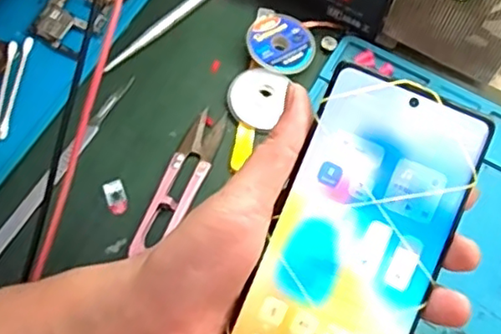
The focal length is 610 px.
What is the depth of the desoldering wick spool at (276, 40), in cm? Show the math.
Opposite edges: (245, 44), (315, 44)
Actual size ≈ 4.7 cm
Size in pixels = 315 − 245 = 70 px
Depth = focal length × actual size ÷ size in pixels = 610 × 4.7 ÷ 70 = 41.0 cm
